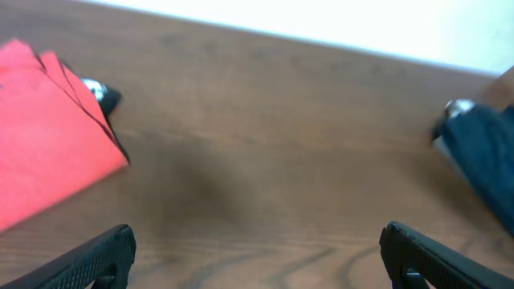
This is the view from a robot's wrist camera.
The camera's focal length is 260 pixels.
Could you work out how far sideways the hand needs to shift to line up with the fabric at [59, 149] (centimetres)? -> Left 24.4cm
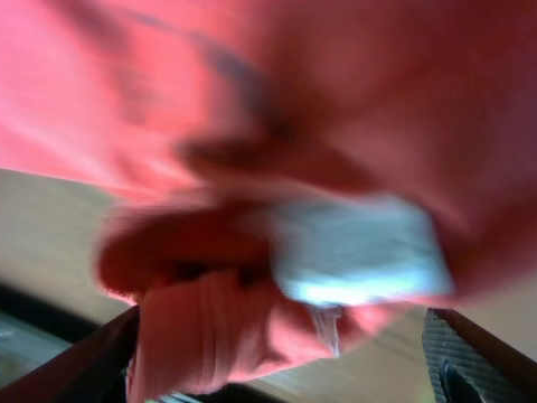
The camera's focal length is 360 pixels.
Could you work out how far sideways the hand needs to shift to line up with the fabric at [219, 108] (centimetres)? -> Left 2.5cm
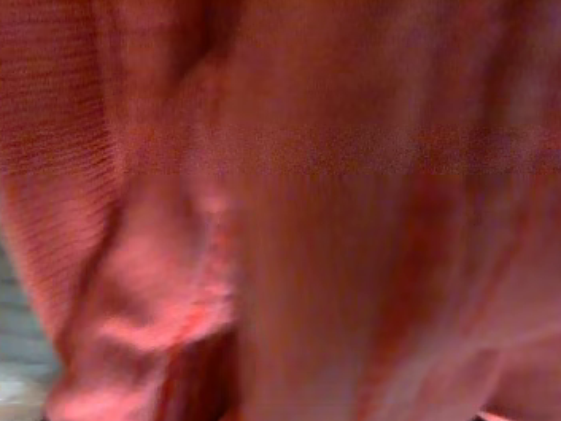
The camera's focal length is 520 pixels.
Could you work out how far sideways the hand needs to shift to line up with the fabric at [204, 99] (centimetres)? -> Left 0.5cm
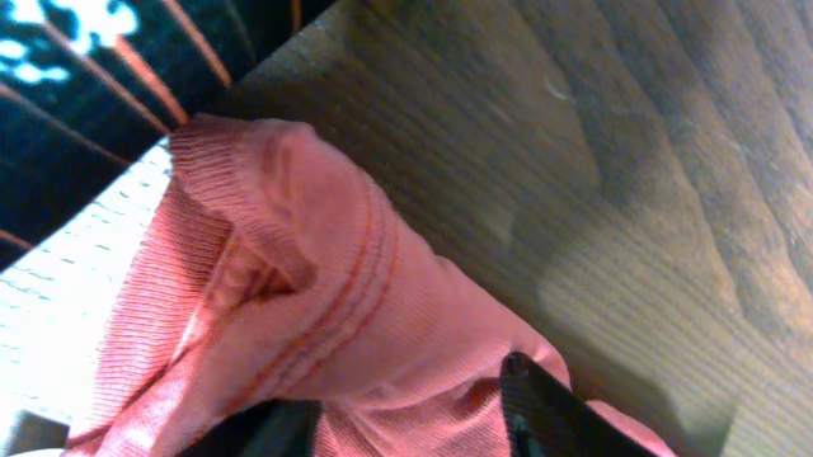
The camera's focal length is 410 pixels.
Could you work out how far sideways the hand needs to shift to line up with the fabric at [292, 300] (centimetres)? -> Left 2.1cm
